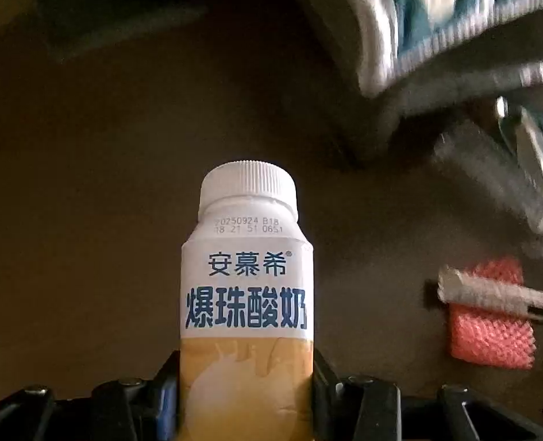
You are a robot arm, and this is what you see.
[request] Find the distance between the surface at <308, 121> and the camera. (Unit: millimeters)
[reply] About 421 mm from the camera.
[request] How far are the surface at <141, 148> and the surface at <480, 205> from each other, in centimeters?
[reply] Looks like 34.3 cm.
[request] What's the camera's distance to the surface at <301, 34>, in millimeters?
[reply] 466 mm.
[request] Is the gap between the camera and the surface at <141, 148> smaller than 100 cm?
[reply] Yes
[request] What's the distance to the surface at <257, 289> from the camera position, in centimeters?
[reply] Estimated at 12.5 cm.
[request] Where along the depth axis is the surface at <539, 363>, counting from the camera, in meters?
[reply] Roughly 0.324 m from the viewpoint.
